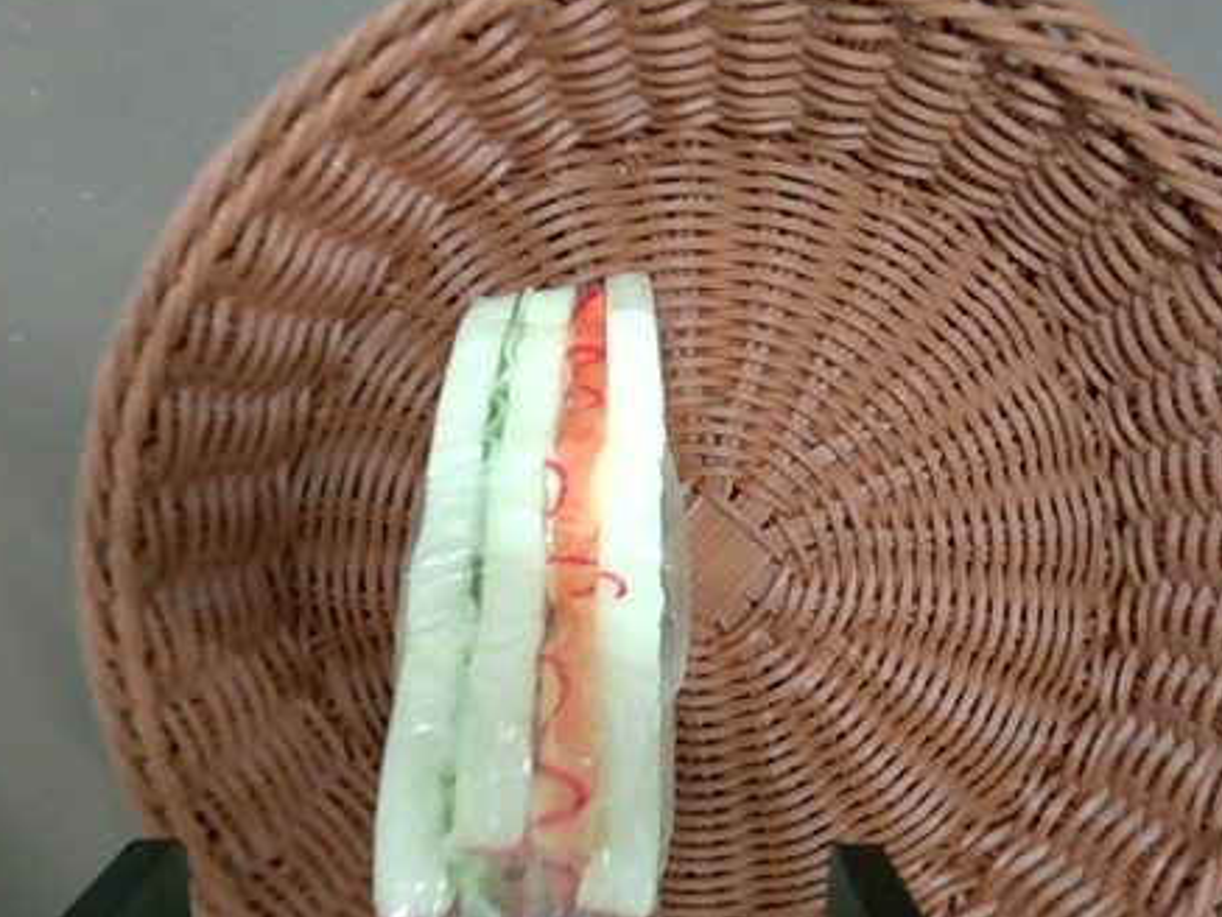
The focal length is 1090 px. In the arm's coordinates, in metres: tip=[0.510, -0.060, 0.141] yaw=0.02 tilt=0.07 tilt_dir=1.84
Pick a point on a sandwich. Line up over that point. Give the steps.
Sandwich: at (532, 638)
Spot straight below the gripper: (525, 820)
Error right in the picture ≈ 0.001 m
Error up in the picture ≈ 0.026 m
Picture right, in the arm's axes = (cos(yaw), sin(yaw)) = (cos(0.02), sin(0.02)) = (1.000, 0.020)
Picture up, in the arm's axes = (-sin(yaw), cos(yaw)) = (-0.020, 1.000)
Move = error right · picture right + error up · picture up = 0.001 · (1.000, 0.020) + 0.026 · (-0.020, 1.000) = (0.000, 0.026) m
New position = tip + move = (0.510, -0.060) + (0.000, 0.026) = (0.510, -0.034) m
Distance to move = √(0.000² + 0.026²) = 0.026 m
Lined up already (within 0.02 m)? 0.026 ≥ 0.02, so no
